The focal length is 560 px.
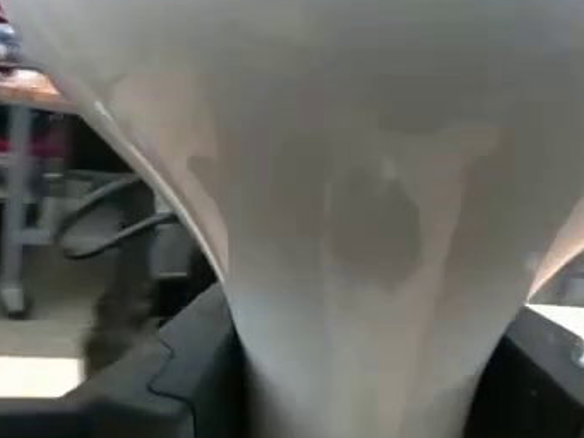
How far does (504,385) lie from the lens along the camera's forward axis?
0.076 m

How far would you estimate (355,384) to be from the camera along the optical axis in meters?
0.071

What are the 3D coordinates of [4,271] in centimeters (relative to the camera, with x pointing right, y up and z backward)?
(-117.5, -21.1, -227.3)

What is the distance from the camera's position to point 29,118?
2209mm

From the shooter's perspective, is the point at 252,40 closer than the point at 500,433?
Yes

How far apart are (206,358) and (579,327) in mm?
1191

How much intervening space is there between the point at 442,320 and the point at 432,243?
0.46 inches

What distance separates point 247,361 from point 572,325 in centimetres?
117.6

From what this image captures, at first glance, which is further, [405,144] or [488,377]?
[488,377]

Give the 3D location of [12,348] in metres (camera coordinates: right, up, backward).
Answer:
(-1.015, -0.469, -2.035)

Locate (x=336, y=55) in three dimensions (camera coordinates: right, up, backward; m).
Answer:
(0.004, 0.016, -0.052)

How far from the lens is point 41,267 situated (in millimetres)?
2720

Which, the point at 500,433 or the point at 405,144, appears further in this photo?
the point at 500,433

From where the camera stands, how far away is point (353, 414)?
74mm

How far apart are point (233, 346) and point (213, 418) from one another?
1.2 cm

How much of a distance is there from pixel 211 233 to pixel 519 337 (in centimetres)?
4.3

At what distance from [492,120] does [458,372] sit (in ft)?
0.117

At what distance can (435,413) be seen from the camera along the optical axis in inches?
3.00

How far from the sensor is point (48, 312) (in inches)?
91.15

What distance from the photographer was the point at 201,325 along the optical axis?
0.077m

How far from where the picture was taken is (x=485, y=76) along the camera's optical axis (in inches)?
2.04
